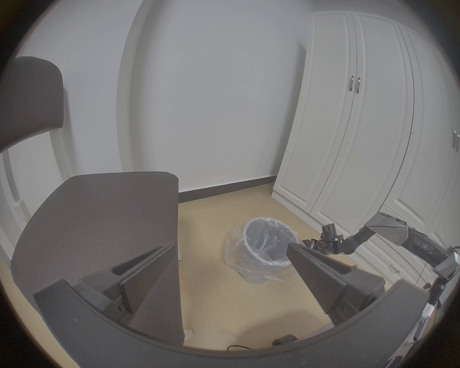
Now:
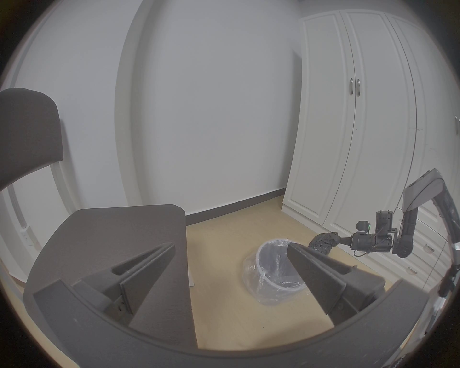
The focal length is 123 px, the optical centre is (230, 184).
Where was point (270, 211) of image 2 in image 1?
[260, 196]
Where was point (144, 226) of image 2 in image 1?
[139, 187]
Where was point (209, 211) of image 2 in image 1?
[200, 191]
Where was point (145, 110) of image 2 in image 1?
[145, 85]
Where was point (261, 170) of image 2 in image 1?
[254, 155]
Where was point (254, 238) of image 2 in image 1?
[243, 220]
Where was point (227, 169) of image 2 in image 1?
[222, 150]
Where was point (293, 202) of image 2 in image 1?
[283, 188]
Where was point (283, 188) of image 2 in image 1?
[274, 176]
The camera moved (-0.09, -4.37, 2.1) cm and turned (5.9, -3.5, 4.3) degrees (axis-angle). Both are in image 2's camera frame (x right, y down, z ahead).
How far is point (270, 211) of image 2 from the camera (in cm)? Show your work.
Match in image 1: (260, 196)
Lens distortion: small
Corrected for the turn = (260, 196) rotated by (-5.9, 3.5, -4.3) degrees = (270, 207)
Disparity in y = 207 − 211 = -4 px, too small to triangulate
Estimated depth ≈ 109.6 cm
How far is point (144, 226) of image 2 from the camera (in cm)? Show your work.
Match in image 1: (139, 187)
Lens distortion: too large to triangulate
Estimated depth ≈ 22.1 cm
